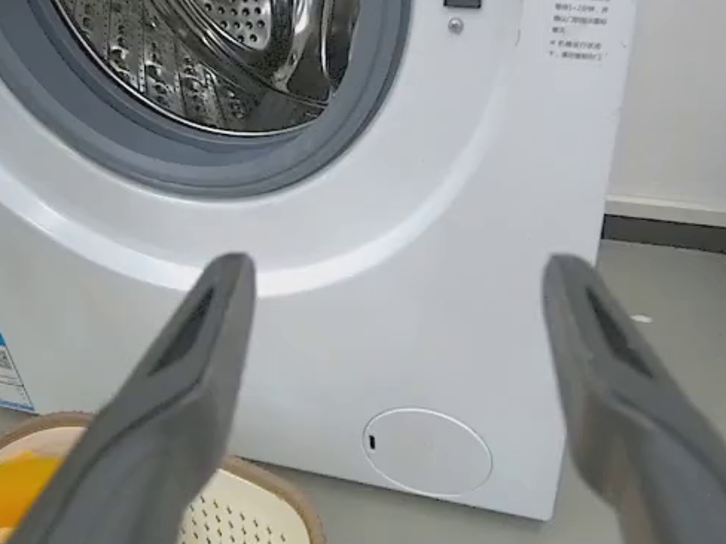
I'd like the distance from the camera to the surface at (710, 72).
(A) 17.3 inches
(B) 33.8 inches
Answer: B
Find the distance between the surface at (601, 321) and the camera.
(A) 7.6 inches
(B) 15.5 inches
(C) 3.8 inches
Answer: C
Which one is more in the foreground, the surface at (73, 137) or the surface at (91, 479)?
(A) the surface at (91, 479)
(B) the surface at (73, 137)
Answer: A
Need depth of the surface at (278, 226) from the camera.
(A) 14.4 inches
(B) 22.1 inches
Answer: B
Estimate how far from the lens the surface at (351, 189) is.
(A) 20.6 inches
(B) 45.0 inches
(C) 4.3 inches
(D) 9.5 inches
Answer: A
